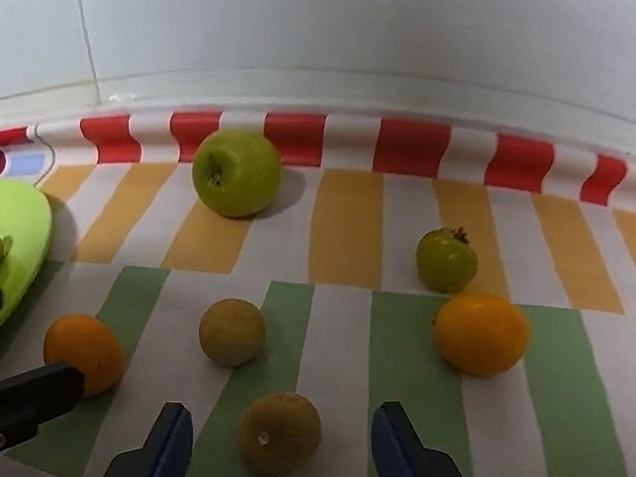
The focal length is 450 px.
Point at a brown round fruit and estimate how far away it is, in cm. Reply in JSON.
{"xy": [281, 429], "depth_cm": 12.9}
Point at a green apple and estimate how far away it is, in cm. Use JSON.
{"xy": [237, 169], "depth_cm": 21.9}
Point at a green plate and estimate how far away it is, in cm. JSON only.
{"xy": [13, 218], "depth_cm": 23.9}
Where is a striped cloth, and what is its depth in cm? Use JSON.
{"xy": [633, 403], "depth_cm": 14.5}
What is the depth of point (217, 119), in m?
0.266
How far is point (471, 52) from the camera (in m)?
0.228
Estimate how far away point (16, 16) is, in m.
0.246
